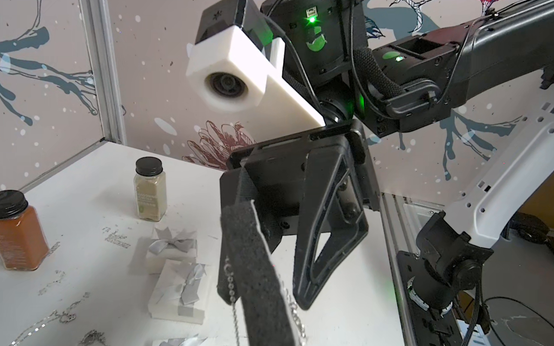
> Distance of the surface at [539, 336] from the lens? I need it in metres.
0.458 m
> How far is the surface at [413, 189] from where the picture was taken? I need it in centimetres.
75.1 cm
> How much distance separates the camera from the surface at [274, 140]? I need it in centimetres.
21.5 cm
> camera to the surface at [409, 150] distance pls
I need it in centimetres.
70.8 cm
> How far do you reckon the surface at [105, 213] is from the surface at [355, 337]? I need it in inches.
18.8 in
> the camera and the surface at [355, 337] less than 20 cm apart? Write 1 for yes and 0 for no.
0
